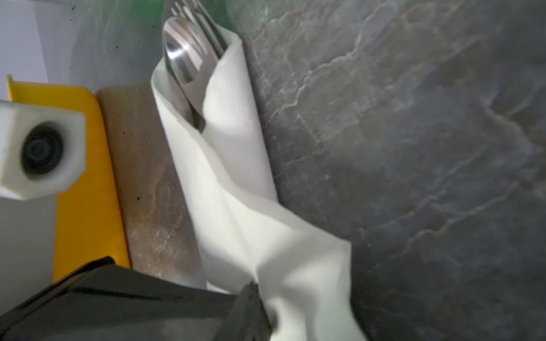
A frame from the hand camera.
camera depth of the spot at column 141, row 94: 0.207 metres
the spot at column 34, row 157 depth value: 0.109 metres
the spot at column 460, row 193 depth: 0.063 metres
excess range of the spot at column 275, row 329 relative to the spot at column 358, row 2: 0.031 metres
